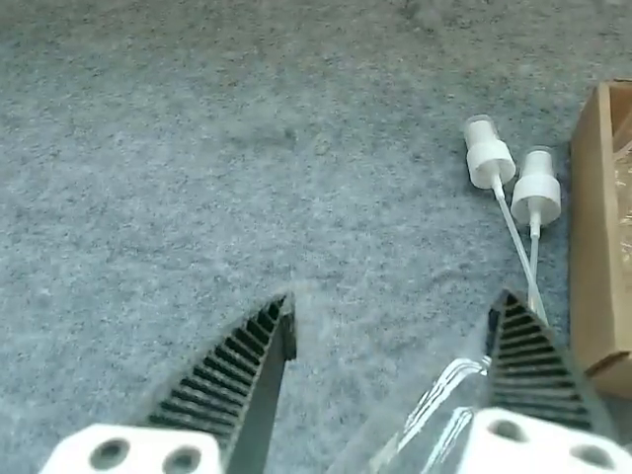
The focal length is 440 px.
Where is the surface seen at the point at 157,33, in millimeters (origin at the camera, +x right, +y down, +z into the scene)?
(-118, -154, 338)

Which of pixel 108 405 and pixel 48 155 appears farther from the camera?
pixel 48 155

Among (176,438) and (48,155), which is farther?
(48,155)

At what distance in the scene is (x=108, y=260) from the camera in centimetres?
23.3

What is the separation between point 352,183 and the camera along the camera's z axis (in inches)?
9.97

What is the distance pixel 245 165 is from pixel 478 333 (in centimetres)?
15.6

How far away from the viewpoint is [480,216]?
0.237 metres

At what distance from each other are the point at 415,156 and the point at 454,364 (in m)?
0.122

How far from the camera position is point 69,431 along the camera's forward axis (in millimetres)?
189

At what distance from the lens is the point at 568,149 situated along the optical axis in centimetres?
26.0

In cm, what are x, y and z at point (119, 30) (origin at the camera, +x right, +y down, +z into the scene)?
(-14.8, -15.7, 34.1)

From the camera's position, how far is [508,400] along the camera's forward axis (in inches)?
3.36

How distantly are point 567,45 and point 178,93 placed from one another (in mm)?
270

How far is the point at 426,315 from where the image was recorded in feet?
0.687

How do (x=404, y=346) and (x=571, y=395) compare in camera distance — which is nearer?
(x=571, y=395)

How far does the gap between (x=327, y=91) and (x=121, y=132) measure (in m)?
0.134

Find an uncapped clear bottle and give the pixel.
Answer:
[439, 410]

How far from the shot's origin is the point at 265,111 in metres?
0.288
